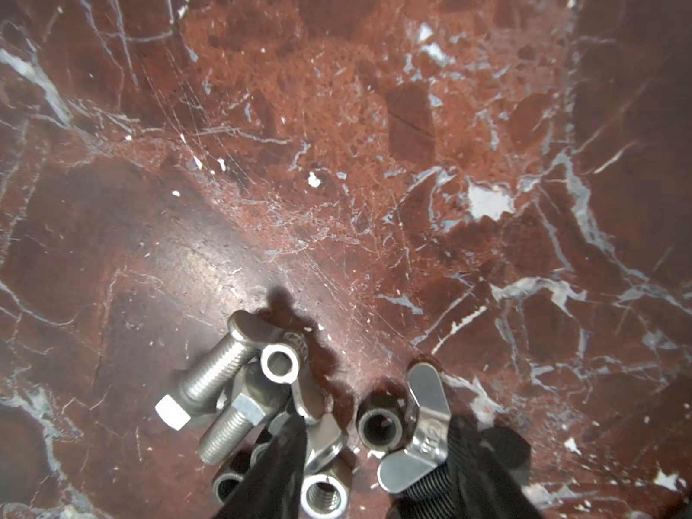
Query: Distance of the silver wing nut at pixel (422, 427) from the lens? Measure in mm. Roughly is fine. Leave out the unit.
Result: 129
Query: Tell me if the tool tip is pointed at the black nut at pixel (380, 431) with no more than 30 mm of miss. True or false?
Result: false
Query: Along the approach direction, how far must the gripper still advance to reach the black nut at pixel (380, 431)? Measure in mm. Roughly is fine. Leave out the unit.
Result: 27
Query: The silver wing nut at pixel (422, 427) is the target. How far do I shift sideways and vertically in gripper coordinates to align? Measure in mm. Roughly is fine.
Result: 20 right, then 32 down
